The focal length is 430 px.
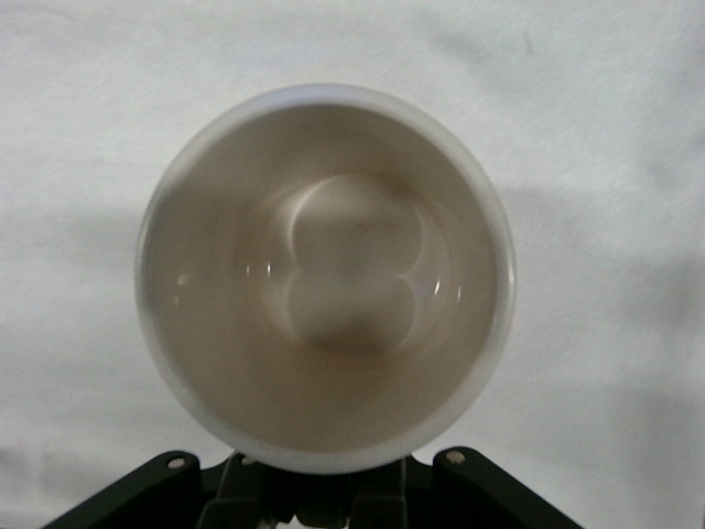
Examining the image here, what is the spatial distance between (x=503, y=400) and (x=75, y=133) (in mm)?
252

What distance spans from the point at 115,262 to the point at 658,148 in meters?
0.263

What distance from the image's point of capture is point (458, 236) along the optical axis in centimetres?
17.7

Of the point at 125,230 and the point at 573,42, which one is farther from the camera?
the point at 125,230

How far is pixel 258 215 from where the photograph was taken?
0.516 feet

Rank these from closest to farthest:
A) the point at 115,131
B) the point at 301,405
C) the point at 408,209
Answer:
the point at 301,405 < the point at 408,209 < the point at 115,131

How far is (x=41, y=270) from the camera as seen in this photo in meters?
0.225

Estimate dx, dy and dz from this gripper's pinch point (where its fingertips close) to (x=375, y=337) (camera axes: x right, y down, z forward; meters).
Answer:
(0.019, -0.030, 0.013)

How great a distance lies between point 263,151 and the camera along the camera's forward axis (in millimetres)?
133

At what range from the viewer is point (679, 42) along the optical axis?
0.177 metres

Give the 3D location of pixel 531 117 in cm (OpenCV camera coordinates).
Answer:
(7.9, -6.6, 18.9)

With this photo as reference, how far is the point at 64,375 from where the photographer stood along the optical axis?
22.7 cm

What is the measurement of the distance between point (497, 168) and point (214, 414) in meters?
0.156

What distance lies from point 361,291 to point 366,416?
0.057 m

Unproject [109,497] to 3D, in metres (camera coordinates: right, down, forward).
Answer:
(-0.057, 0.054, 0.098)

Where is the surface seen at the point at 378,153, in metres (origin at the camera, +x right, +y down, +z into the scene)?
(0.009, -0.042, 0.161)

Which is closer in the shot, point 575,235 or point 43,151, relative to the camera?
point 575,235

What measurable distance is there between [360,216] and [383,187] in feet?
0.048

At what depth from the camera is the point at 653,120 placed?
0.595ft

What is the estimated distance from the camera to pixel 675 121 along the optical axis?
0.180m

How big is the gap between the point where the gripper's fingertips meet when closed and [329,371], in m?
0.019

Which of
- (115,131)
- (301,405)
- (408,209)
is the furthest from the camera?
(115,131)

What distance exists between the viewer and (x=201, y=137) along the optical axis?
0.628 feet

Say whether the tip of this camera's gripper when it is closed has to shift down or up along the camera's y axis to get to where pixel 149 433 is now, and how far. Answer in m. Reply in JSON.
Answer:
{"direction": "down", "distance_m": 0.029}

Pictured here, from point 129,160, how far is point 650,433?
0.929 ft

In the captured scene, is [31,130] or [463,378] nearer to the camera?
[463,378]

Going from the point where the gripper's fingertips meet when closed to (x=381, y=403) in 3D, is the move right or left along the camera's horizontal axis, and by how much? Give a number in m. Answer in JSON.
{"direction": "right", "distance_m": 0.020}
